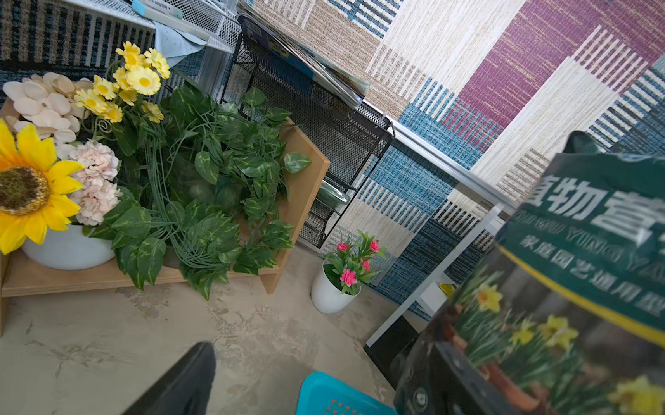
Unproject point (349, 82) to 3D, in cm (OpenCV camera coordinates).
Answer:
(2.7, -18.9, 42.2)

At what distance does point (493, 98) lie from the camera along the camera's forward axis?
575 mm

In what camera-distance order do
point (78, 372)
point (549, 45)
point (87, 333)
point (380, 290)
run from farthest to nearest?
point (380, 290) → point (549, 45) → point (87, 333) → point (78, 372)

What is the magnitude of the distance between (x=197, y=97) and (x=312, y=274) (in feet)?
1.484

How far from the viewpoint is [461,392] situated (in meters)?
0.079

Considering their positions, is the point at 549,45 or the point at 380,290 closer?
the point at 549,45

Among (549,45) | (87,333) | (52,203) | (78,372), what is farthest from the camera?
(549,45)

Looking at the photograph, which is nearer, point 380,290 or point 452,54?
point 452,54

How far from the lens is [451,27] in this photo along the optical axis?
0.540m

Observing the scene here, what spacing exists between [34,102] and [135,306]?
0.911ft

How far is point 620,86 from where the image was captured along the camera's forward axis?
53.2 cm

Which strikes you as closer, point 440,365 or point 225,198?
point 440,365

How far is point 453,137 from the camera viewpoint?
2.027 ft

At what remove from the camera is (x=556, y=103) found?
0.559m

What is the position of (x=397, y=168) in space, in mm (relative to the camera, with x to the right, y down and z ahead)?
(164, -94, 669)

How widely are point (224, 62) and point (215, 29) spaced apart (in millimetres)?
156

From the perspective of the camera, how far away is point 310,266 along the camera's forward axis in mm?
693

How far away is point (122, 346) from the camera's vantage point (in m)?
0.338

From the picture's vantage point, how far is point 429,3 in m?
0.532

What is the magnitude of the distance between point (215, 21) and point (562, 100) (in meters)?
0.702

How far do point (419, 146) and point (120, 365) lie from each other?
0.642 meters

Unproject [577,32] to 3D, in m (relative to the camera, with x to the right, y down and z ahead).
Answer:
(0.468, -0.313, 0.512)

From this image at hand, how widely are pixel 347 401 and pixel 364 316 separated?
12.63 inches
